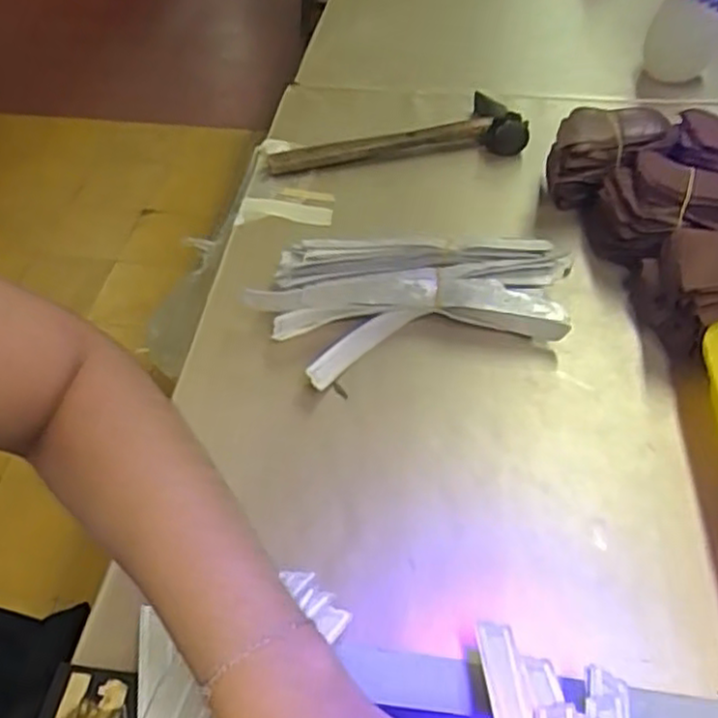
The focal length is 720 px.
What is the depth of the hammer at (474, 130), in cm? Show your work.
Opposite edges: (265, 157), (529, 134)
Real span across the view ≈ 25.9 cm
Span in pixels = √((529 - 265)² + (157 - 134)²) = 265 px
Distance = focal length × real span / span in pixels = 720 × 25.9 / 265 = 70.4 cm
